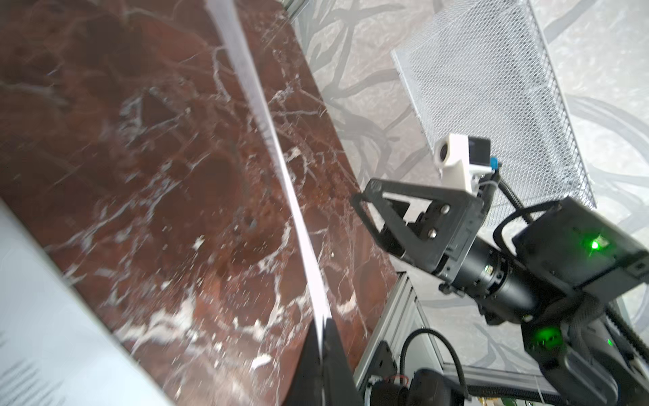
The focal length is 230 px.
Q1. Between the surface at <350, 344> and the surface at <129, 254>, how far is it? (Unit: millimetres)
A1. 358mm

Q2. depth from camera for the surface at <340, 366>
(Unit: millimetres)
A2. 68mm

Q3. How far away does the surface at <129, 254> sit from the point where this was shot? (Unit: millimetres)
A3. 221mm

Q4. How much distance separates the camera from the surface at <159, 48>? (Unit: millimetres)
A4. 295mm

Q5. Estimate the distance between the camera and the surface at <77, 26>. (Unit: millimetres)
A5. 238mm

Q6. Tell me whether the surface at <338, 63> is closer to the camera than the surface at <350, 344>. Return a boolean.
A6. False

